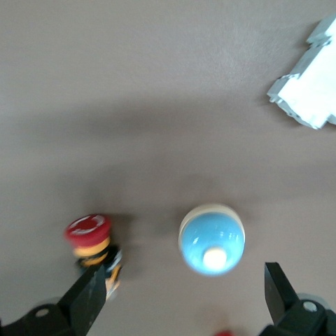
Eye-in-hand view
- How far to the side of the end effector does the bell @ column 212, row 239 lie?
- 19 millimeters to the right.
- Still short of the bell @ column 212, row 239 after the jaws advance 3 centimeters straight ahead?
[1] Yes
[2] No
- 1
